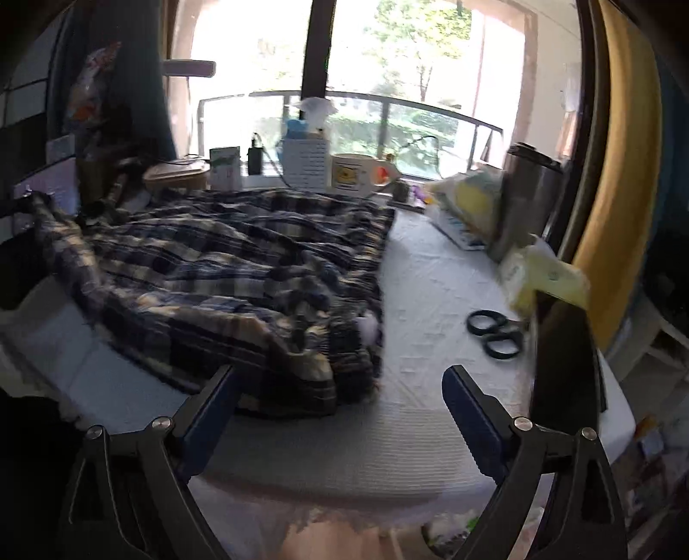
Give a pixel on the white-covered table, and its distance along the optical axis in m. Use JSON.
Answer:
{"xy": [431, 276], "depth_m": 0.286}

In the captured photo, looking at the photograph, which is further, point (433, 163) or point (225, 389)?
point (433, 163)

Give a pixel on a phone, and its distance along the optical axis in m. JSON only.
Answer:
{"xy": [564, 353], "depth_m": 0.168}

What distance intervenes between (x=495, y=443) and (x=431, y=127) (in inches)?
89.20

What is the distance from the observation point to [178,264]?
24.8 cm

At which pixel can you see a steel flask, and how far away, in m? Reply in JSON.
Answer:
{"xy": [526, 198], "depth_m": 0.262}

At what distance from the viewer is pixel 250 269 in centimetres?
23.0

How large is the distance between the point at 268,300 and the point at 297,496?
0.471ft

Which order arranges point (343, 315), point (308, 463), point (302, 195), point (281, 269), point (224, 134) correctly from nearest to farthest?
point (308, 463)
point (343, 315)
point (281, 269)
point (302, 195)
point (224, 134)

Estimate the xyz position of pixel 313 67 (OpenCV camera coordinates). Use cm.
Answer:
(-7.2, -54.9, 46.1)

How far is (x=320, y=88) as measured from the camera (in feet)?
1.622

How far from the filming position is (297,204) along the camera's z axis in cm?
36.3

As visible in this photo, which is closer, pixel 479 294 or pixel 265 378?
pixel 265 378

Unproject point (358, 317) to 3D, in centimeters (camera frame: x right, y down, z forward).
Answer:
(1.0, 1.4, 16.5)

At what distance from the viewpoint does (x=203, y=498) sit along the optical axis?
0.314 ft

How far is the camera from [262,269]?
0.238 metres

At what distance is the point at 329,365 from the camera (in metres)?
0.136

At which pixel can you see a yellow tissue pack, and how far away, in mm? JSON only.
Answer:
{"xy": [543, 276], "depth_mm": 243}

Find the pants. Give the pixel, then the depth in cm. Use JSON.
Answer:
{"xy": [224, 259], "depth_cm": 25.0}

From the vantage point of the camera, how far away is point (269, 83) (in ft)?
4.975

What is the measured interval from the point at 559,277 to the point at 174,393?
15.72 inches

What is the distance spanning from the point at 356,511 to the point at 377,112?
2.204 m
